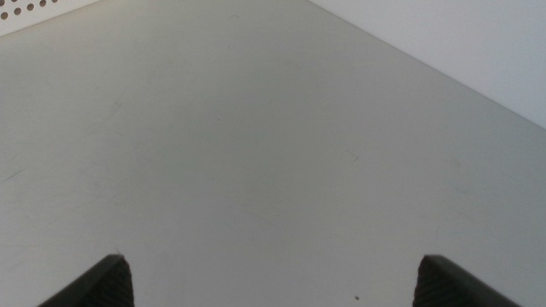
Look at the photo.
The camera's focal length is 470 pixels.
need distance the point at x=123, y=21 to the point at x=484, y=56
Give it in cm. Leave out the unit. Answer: 44.4
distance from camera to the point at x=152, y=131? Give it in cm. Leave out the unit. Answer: 45.5
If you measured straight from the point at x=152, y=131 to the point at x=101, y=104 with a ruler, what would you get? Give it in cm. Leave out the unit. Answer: 6.5
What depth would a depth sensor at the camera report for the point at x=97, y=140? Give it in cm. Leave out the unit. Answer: 43.6
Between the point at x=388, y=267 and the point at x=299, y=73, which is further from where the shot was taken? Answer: point at x=299, y=73
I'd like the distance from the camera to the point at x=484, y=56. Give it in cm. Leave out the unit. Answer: 58.3
